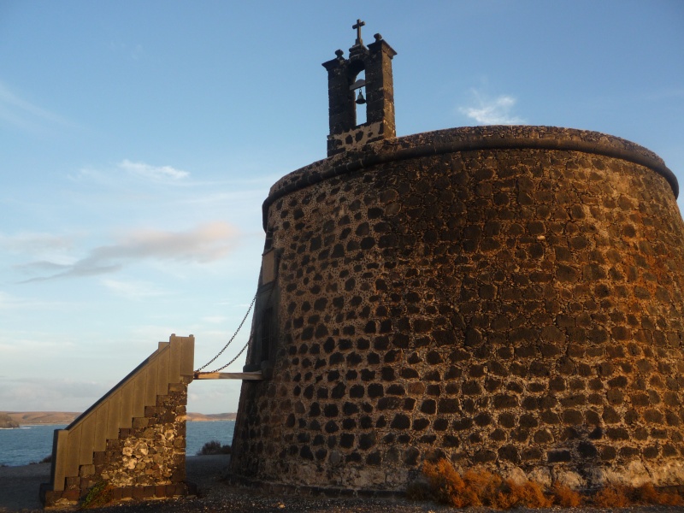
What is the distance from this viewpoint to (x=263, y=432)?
9.81m

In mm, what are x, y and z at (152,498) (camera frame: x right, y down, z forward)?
(-2828, 3619, 8812)

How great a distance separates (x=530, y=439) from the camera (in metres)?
7.69

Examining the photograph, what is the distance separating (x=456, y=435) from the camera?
7859mm

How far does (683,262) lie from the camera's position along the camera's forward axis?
9.89 metres

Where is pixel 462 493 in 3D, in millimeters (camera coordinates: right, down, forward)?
(1479, 2921, 7266)

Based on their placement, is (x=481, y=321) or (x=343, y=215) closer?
(x=481, y=321)

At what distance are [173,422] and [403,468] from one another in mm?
3761

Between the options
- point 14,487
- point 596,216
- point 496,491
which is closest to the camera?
point 496,491

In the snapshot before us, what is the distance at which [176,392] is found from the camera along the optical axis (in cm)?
945

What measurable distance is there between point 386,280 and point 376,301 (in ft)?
1.19

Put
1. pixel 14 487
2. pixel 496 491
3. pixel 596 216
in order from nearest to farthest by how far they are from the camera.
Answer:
pixel 496 491 < pixel 596 216 < pixel 14 487

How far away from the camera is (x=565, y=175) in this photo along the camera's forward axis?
29.9 feet

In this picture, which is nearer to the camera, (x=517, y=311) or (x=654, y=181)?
(x=517, y=311)

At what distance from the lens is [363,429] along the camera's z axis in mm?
8391

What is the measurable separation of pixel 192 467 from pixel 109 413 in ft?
16.5

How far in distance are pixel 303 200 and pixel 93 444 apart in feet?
17.0

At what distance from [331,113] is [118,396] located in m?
6.38

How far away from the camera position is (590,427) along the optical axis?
7.75 m

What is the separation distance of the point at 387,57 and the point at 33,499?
963 cm

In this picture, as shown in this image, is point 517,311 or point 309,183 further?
point 309,183

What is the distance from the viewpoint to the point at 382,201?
31.0 feet

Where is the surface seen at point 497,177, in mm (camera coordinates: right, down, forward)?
(2374, -1210, 9031)
